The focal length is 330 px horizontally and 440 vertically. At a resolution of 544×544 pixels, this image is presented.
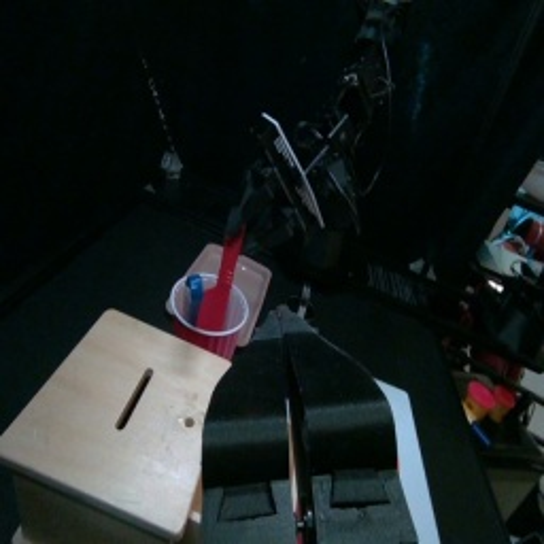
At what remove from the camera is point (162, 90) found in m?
0.78

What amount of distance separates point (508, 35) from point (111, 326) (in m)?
0.86

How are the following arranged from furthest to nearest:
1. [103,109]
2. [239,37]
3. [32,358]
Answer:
[239,37]
[103,109]
[32,358]

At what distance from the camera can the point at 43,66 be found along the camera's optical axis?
18.75 inches

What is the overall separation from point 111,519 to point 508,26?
0.92 m

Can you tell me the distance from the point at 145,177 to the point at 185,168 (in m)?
0.14

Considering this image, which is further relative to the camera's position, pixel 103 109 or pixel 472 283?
pixel 472 283

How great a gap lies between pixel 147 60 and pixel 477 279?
866 millimetres

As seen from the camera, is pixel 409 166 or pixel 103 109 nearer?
pixel 103 109

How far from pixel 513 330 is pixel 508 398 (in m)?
0.16

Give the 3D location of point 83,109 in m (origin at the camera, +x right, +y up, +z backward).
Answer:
(-0.325, 0.213, -0.566)

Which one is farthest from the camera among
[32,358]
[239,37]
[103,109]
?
[239,37]

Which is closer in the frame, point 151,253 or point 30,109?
point 30,109

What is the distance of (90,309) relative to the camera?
0.51 m

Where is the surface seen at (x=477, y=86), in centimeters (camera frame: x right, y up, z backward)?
(45.0, 31.2, -72.8)

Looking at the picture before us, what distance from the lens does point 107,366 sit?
0.31 m

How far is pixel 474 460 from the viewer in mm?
494

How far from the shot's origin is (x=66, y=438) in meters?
0.26

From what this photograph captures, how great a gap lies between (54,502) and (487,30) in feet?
3.04

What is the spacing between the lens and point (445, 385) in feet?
1.95

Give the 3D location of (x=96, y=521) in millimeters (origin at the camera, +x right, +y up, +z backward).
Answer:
(-133, -140, -248)

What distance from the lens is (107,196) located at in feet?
2.24

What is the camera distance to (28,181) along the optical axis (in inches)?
19.60
